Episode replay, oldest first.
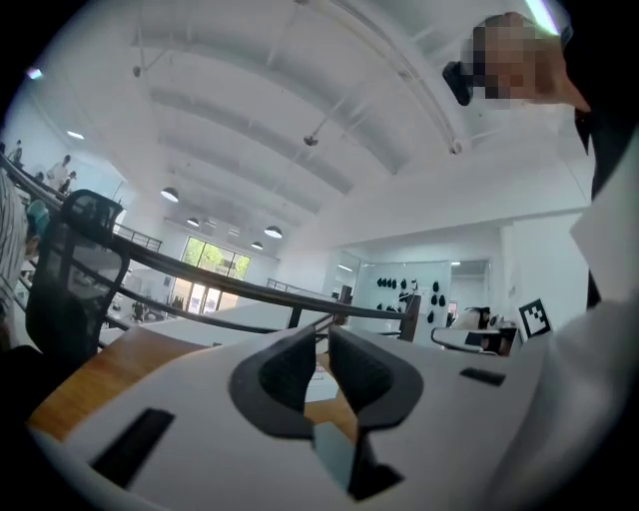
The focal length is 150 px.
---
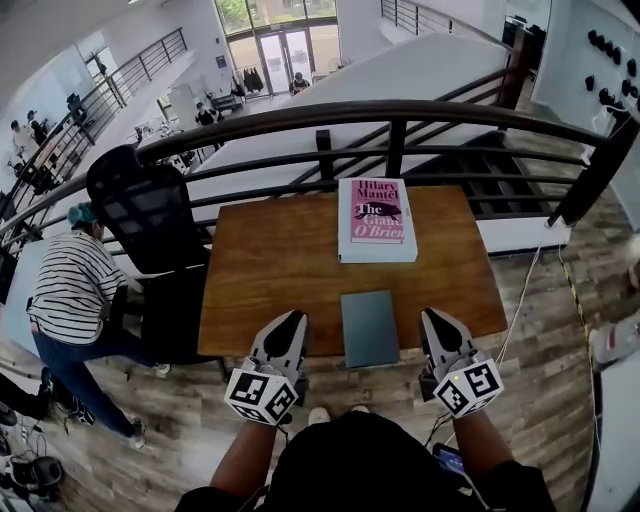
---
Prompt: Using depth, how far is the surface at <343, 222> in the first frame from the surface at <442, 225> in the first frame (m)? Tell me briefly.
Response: Somewhere around 2.24 m.

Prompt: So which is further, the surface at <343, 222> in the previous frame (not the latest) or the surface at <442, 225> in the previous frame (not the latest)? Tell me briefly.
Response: The surface at <343, 222> in the previous frame (not the latest) sits farther back.

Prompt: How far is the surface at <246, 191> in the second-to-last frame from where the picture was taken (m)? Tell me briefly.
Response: Maybe 4.44 m.

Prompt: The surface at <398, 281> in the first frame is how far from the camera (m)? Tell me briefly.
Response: Close to 3.92 m.

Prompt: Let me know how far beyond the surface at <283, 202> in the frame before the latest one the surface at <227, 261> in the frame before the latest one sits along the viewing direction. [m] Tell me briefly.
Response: About 1.25 m further away.

